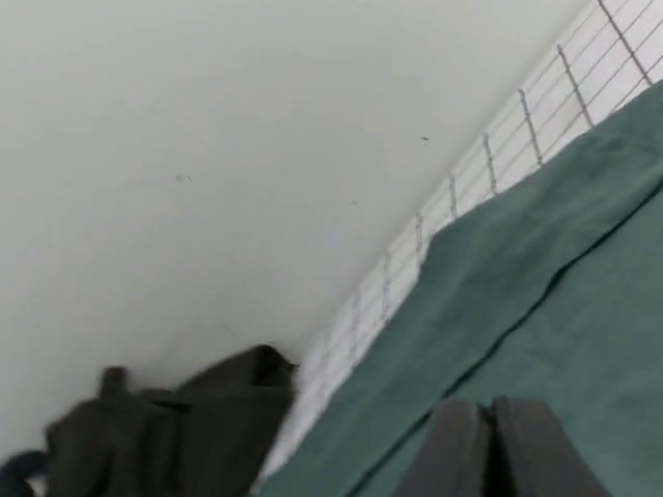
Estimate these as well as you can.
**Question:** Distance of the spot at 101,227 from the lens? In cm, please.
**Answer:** 86.8 centimeters

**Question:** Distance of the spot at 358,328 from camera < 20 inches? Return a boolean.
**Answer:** False

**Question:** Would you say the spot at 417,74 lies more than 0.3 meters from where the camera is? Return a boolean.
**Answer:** True

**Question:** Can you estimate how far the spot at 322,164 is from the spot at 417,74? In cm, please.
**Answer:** 11.7 centimeters

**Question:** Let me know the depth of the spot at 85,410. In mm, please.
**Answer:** 911 millimeters

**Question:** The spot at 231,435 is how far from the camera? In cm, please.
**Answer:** 85.3 centimeters

